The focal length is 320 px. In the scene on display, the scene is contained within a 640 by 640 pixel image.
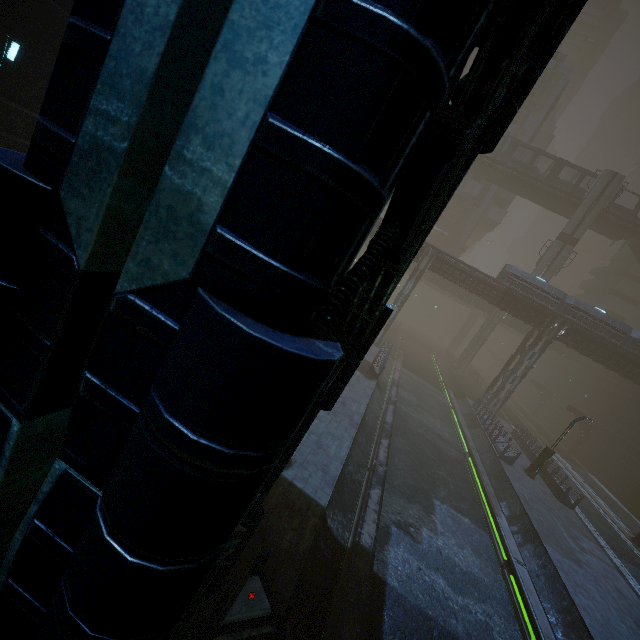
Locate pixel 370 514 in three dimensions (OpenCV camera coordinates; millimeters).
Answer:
(1779, 6852, 11273)

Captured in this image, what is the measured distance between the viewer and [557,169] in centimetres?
3994

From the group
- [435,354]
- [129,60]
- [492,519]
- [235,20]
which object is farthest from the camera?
[435,354]

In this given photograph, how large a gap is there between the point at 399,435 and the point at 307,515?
1248 centimetres

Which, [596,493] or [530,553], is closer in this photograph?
[530,553]

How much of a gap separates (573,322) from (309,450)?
98.4 ft

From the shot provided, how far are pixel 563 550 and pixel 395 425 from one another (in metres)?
9.89

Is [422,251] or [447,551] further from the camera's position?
[422,251]

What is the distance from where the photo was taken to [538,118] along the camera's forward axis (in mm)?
50500

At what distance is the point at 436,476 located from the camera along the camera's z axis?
18016mm

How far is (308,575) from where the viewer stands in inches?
326

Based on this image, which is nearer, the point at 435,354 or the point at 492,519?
the point at 492,519

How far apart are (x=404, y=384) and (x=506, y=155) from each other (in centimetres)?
3311

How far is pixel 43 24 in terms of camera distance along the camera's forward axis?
955 cm

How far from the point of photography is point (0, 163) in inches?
31.3

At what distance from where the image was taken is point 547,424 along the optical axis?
46156 mm

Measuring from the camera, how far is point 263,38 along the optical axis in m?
0.63

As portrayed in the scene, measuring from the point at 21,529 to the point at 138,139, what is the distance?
1.15 metres

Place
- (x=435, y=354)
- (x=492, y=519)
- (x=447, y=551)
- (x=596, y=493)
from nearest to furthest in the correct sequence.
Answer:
(x=447, y=551), (x=492, y=519), (x=596, y=493), (x=435, y=354)

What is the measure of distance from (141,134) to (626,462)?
45.2 meters

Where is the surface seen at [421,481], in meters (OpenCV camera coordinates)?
(5.28, 8.41, 16.66)

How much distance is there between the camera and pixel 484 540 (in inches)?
583

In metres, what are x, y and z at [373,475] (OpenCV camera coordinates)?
(2.26, 6.58, 13.53)
